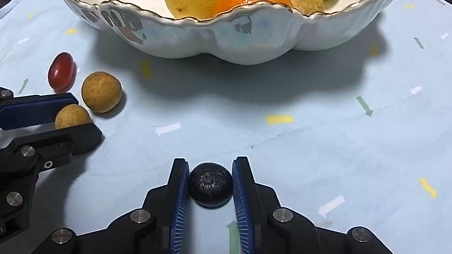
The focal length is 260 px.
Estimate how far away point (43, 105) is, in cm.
13.3
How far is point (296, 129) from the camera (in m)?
0.14
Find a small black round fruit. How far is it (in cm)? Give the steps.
Position in the image: (209, 183)
Opposite edges: (210, 162), (210, 208)
Size in pixels = 208 - 162 = 46 px
Real size ≈ 2.1 cm
Depth = focal length · real size / size in pixels = 260 · 2.1 / 46 = 11.9 cm
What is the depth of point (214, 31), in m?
0.11
